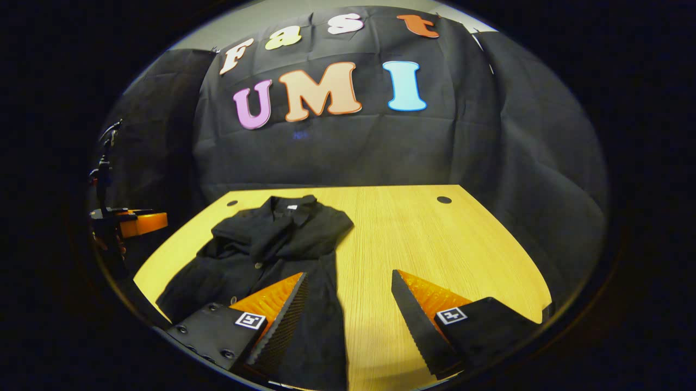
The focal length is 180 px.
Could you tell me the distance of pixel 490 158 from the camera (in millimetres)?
602

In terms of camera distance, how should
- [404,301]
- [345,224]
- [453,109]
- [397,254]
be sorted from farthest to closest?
[453,109] → [345,224] → [397,254] → [404,301]

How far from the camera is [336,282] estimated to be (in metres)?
0.303

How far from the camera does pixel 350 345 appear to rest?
7.06 inches

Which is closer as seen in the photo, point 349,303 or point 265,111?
point 349,303

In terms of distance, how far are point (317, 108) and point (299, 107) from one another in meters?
0.093

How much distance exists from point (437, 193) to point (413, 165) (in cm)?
20.7

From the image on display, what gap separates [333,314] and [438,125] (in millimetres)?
821

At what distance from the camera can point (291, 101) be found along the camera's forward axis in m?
0.679

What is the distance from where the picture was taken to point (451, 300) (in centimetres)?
8.6

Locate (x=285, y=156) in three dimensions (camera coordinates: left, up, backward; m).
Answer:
(0.303, 0.334, -0.853)

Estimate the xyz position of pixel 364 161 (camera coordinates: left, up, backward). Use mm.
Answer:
(-90, 270, -788)

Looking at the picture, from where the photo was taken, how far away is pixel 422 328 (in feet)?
0.233

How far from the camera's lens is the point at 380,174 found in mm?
801

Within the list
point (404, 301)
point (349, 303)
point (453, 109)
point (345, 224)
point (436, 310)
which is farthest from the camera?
point (453, 109)

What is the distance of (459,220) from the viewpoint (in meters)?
0.435

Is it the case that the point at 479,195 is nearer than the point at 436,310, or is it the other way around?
the point at 436,310

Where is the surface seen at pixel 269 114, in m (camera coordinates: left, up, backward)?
(0.380, 0.568, -0.732)

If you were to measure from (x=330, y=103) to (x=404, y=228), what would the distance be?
0.678 meters

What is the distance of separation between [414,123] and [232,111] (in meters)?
0.982

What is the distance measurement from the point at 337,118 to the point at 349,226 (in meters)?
0.572

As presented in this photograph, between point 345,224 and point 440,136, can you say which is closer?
point 345,224

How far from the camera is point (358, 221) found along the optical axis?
497mm
